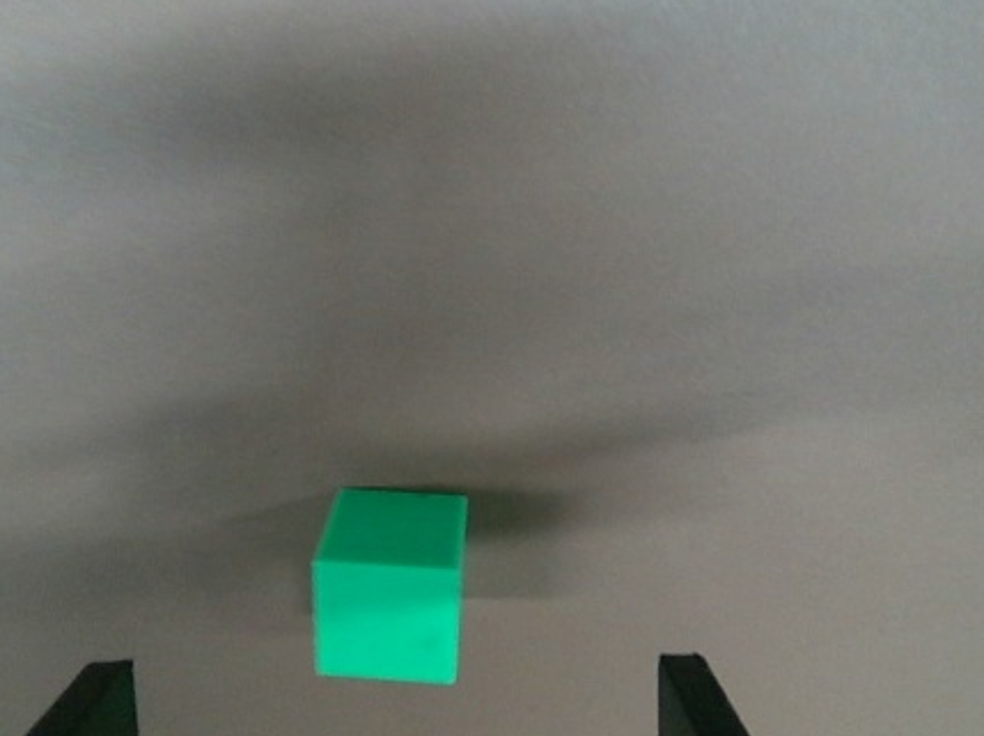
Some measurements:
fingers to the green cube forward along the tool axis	0.059 m.
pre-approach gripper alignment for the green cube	Left: 0.005 m, up: 0.004 m.
